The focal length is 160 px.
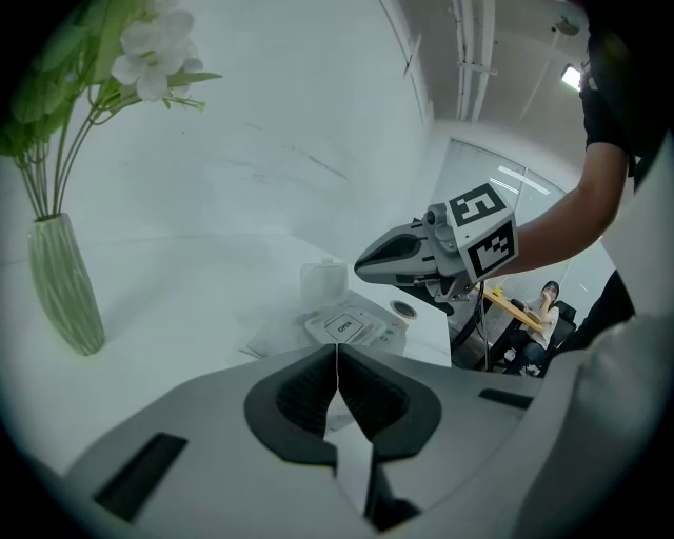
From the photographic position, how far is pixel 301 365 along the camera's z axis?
0.075m

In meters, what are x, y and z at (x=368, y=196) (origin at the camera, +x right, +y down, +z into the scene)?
(0.220, -0.522, 1.066)

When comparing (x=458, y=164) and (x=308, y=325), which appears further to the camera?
(x=458, y=164)

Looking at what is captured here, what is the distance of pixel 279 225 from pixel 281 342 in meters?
0.540

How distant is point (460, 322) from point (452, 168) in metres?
2.312

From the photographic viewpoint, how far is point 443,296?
18.3 cm

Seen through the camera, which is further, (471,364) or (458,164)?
(458,164)

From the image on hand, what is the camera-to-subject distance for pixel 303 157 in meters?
0.520

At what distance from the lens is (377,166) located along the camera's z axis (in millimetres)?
990

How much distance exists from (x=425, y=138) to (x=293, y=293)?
8.513ft

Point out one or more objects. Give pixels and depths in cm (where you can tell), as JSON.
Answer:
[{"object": "pack", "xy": [354, 328], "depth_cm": 17.7}, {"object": "vase", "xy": [66, 287]}]

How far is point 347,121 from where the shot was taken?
582 mm

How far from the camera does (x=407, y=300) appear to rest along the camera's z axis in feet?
1.343

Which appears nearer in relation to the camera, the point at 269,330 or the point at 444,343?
the point at 269,330

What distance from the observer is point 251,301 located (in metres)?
0.230

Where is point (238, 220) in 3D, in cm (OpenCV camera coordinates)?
(-30.8, -15.3, 44.0)

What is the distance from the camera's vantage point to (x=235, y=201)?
40.5 cm

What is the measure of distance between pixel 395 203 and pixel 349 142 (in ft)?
3.795
